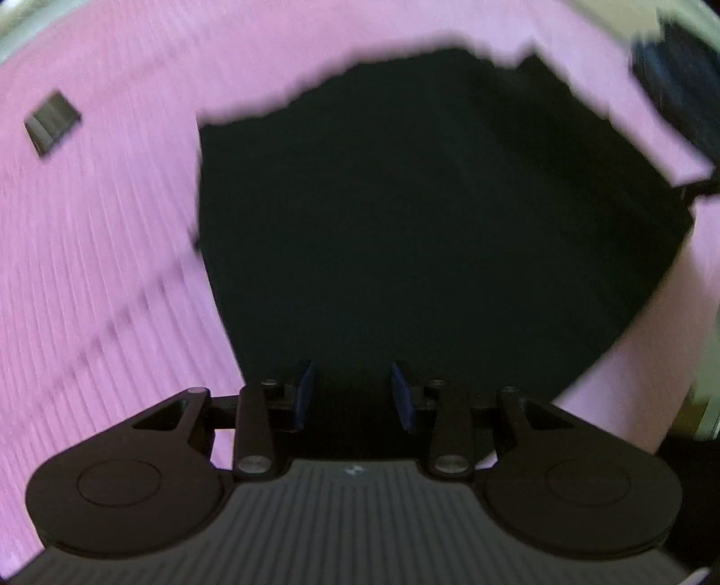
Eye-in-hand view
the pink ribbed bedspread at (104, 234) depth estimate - 9.0 in
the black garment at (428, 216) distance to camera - 9.6 in
